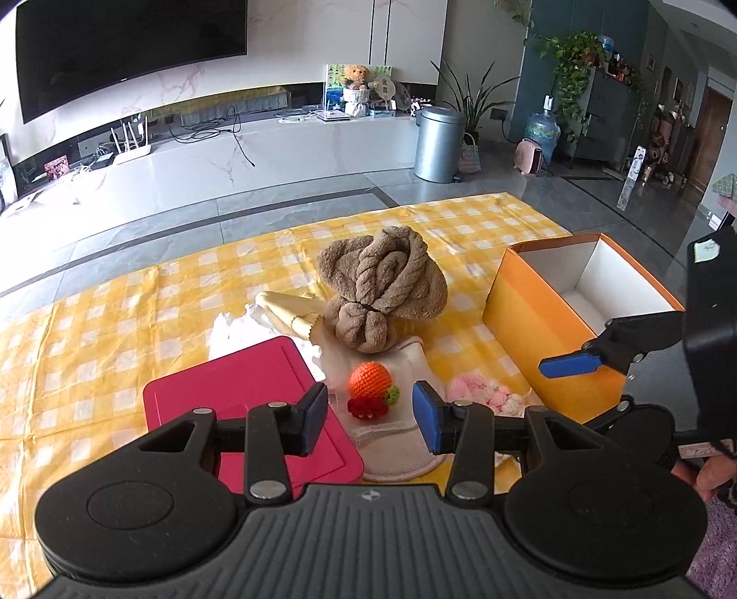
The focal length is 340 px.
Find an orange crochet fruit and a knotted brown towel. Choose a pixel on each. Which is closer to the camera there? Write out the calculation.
Orange crochet fruit: pixel (371, 385), depth ≈ 29.5 cm
Knotted brown towel: pixel (385, 288), depth ≈ 33.0 cm
Depths: 29.5 < 33.0
Closer: orange crochet fruit
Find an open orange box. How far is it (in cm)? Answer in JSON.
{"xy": [530, 323], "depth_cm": 33.8}
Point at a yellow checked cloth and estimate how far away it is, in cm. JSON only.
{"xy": [138, 300], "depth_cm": 40.4}
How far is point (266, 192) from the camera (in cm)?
152.9
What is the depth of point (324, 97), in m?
1.587
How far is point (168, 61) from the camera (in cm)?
103.6
